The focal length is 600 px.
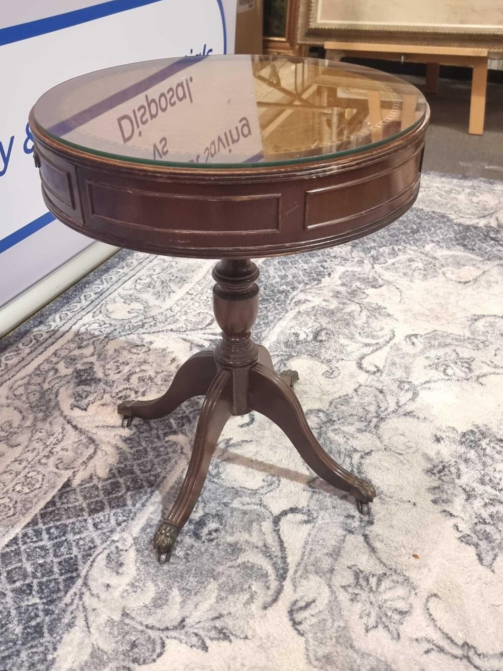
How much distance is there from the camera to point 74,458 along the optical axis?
132cm

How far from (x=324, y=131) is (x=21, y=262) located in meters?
1.20

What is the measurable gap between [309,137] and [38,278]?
4.18ft

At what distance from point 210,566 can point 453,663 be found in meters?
0.43

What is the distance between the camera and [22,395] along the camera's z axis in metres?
1.50

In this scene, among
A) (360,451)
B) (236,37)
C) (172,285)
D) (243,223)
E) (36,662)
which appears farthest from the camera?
(236,37)

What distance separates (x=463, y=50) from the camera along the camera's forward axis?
313cm

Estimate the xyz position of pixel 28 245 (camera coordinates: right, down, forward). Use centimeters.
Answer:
(-66, -27, 177)

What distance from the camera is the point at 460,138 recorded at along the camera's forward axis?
3237 millimetres

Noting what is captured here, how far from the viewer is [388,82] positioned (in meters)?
1.08

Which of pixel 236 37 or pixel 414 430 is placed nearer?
pixel 414 430

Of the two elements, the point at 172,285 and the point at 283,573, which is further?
the point at 172,285

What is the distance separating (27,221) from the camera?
5.70 feet

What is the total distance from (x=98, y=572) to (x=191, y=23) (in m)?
2.01

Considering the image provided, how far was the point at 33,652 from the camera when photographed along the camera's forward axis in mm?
950

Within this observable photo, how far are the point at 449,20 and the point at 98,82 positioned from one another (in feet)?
8.91

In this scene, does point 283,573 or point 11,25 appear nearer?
point 283,573

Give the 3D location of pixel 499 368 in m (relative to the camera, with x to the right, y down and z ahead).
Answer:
(0.65, 0.09, 1.59)

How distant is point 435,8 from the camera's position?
10.4 ft

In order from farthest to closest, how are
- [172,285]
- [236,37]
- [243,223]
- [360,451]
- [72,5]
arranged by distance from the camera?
[236,37] > [172,285] > [72,5] > [360,451] > [243,223]

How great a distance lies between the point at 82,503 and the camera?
1.21 m

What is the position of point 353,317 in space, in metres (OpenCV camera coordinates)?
(0.31, -0.06, 1.81)

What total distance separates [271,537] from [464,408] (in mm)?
613
